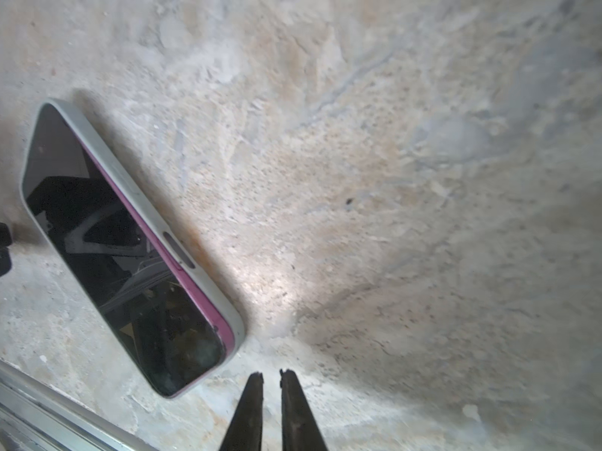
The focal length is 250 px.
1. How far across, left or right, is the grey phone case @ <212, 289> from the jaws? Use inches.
1.0 to the left
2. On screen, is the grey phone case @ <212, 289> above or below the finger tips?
above
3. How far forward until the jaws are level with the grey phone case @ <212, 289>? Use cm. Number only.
3.7
